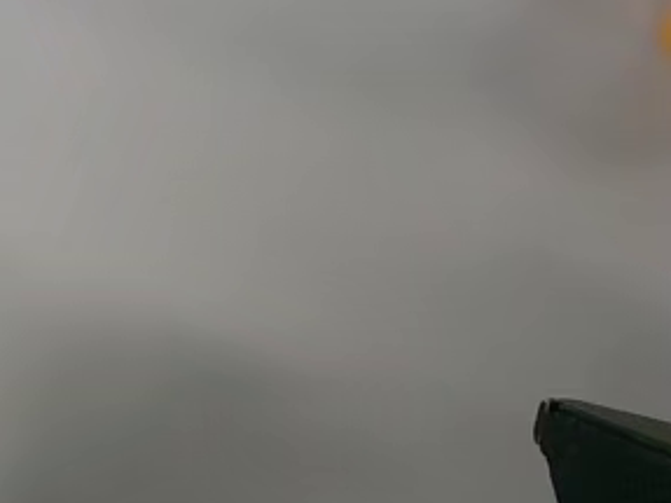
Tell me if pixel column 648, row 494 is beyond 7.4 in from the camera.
no

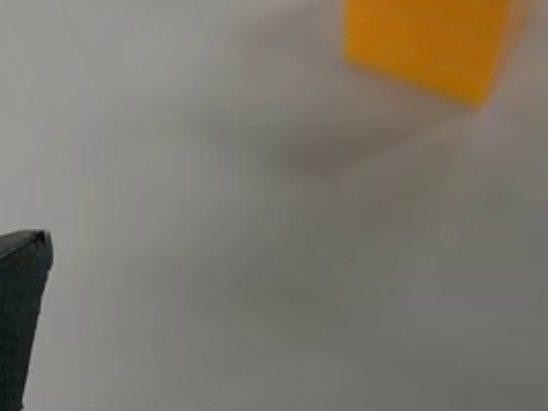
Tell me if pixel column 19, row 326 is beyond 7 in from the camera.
no

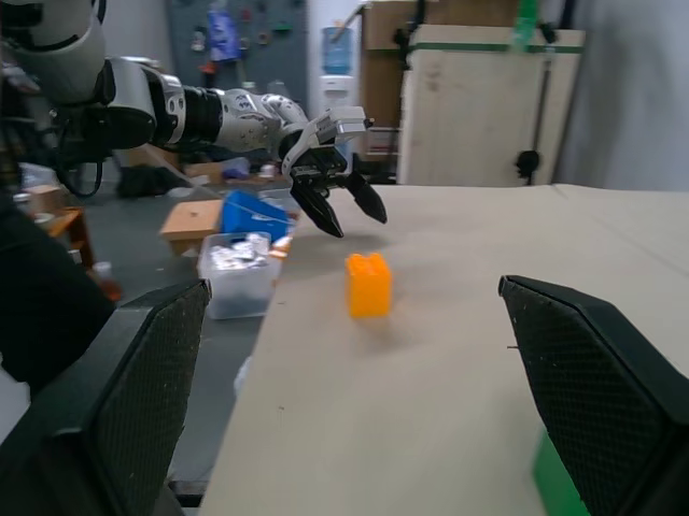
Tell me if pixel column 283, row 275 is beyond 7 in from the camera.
yes

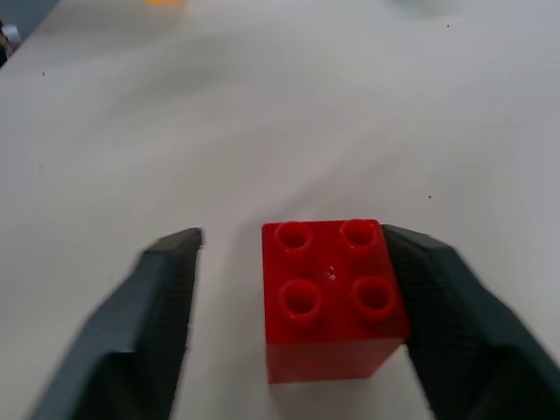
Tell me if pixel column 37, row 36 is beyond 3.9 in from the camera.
yes

